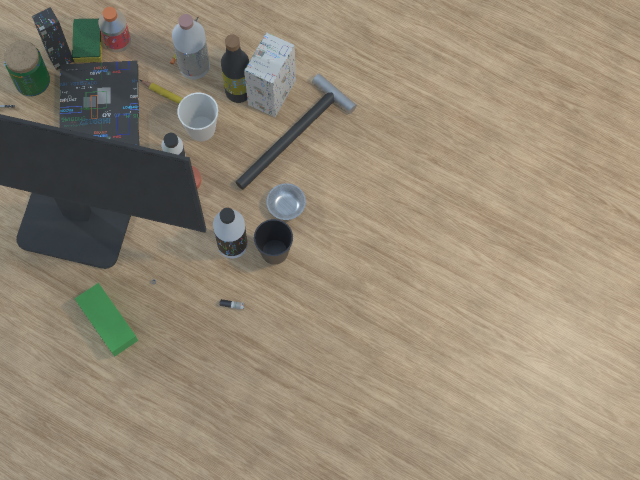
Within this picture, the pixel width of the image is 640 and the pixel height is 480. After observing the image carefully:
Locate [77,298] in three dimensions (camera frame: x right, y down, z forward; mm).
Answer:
(-498, 120, 2733)

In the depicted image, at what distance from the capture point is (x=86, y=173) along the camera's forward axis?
8.211ft

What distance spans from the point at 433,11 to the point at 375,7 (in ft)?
0.43

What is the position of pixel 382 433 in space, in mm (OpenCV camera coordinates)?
(126, 389, 2678)

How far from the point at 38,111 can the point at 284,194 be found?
0.57 metres

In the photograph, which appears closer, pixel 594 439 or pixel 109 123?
pixel 594 439

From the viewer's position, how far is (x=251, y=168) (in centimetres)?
284.3

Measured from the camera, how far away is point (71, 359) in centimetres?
272.8

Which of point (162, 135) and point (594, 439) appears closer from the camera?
point (594, 439)

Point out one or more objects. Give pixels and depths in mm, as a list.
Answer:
- block [106,319]: 2718 mm
- sponge [87,40]: 2938 mm

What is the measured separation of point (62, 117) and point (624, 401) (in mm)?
1331

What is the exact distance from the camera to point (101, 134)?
2.88 meters

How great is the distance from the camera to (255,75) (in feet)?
9.04

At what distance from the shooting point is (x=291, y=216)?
111.08 inches

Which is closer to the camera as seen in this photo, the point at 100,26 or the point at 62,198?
the point at 62,198

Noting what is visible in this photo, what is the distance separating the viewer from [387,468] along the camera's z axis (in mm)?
2654

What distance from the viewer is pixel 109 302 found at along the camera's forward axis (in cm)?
273.0

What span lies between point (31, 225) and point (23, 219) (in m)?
0.02
